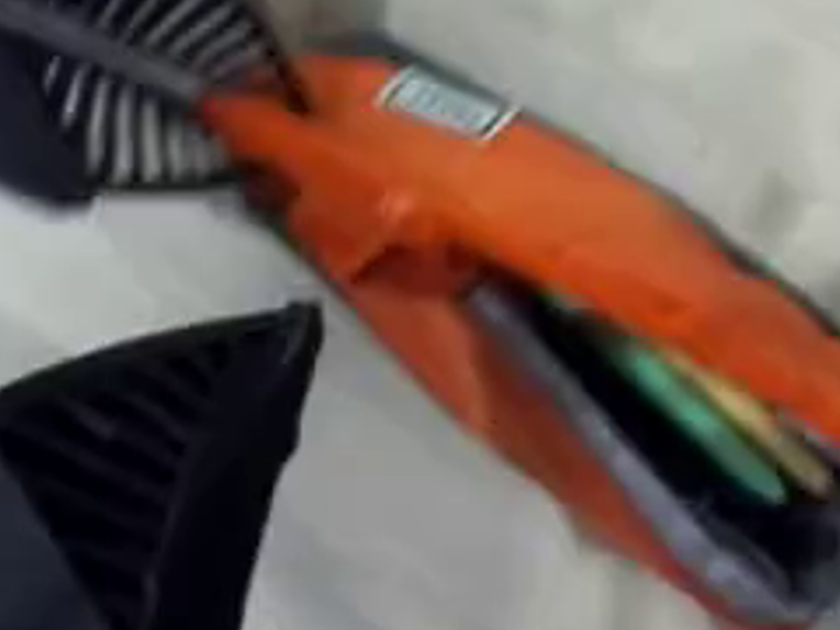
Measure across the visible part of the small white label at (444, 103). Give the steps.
True size ≈ 3.8 cm
Endpoints: (386, 83), (505, 125)
Apparent size = sqrt((505 - 386)^2 + (125 - 83)^2) = 126 px
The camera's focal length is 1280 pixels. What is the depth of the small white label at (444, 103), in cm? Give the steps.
Depth = focal length * true size / apparent size = 1280 * 3.8 / 126 = 38.6 cm
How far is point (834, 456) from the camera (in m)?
0.330
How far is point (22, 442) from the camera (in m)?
0.145
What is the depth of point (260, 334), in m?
0.171
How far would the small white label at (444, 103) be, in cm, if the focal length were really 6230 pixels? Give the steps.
Depth = focal length * true size / apparent size = 6230 * 3.8 / 126 = 187.9 cm
